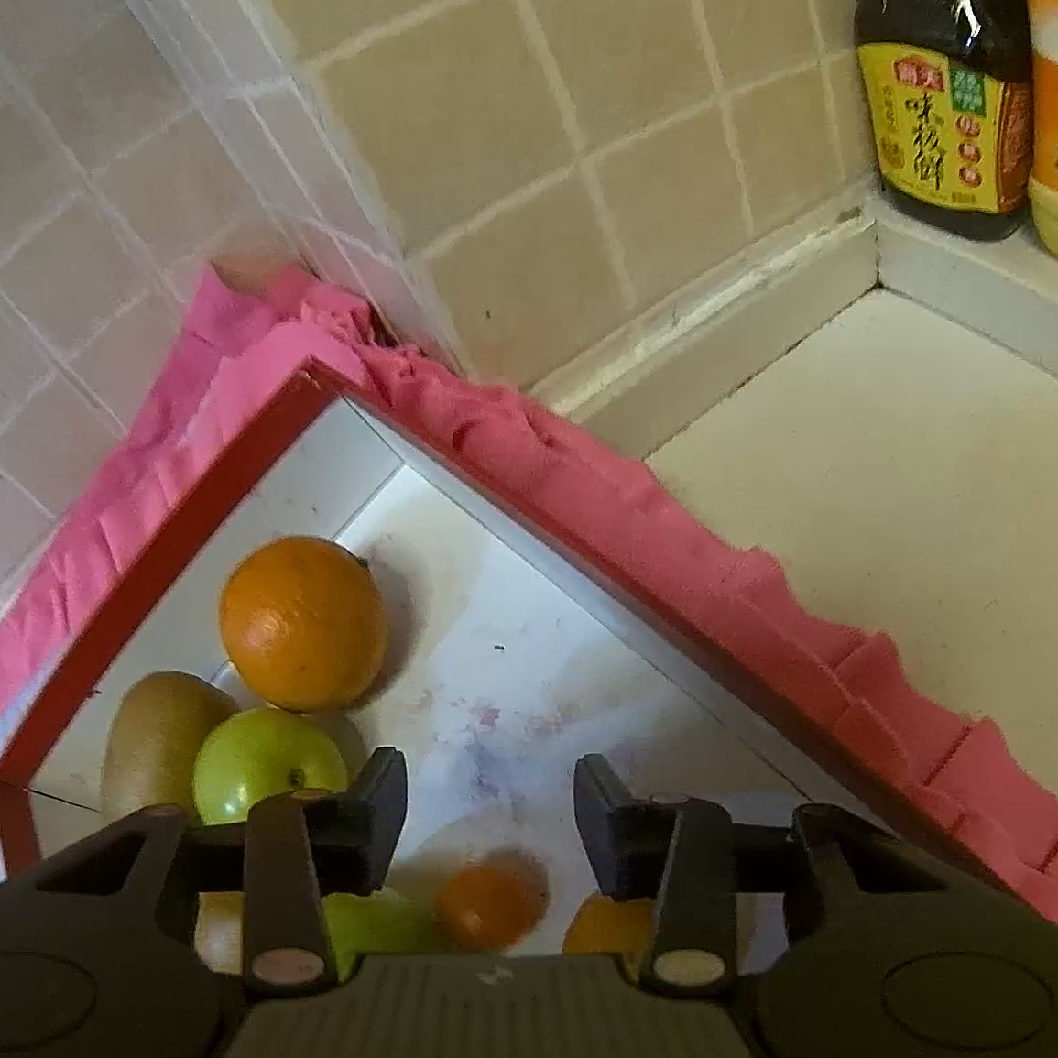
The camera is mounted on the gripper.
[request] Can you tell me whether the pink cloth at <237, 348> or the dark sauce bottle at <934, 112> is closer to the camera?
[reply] the dark sauce bottle
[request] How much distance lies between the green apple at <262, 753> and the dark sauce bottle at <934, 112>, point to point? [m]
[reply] approximately 0.373 meters
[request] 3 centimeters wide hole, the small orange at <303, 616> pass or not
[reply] no
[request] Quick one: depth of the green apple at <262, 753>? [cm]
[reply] approximately 18.9 centimeters
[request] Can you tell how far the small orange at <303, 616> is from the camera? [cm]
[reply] approximately 19.6 centimeters
